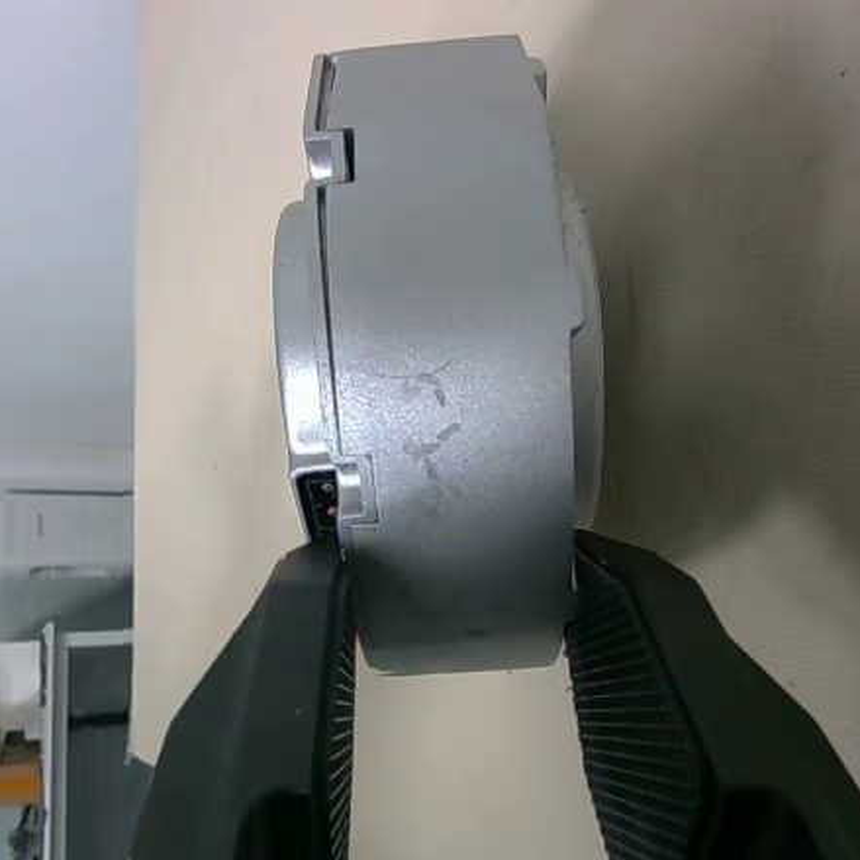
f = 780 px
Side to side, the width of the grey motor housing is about 36 mm.
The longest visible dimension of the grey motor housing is 77 mm.
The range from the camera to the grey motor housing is 81 mm.
